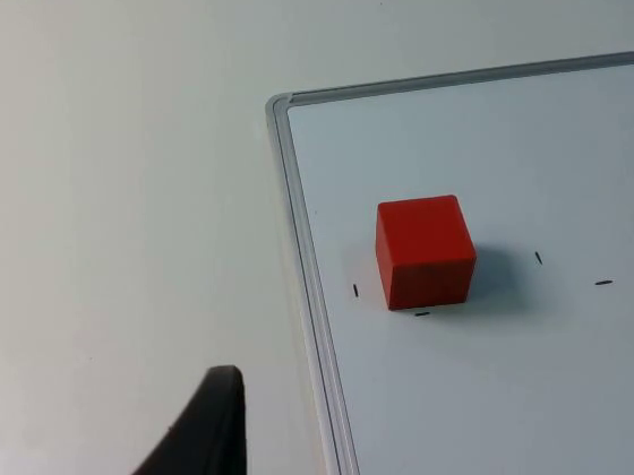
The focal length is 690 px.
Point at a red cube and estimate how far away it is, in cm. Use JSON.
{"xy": [423, 245], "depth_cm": 40.9}
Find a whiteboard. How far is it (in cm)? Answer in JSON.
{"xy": [510, 381], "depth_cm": 40.7}
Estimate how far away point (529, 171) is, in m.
0.52
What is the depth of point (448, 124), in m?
0.56
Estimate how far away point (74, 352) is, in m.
0.44
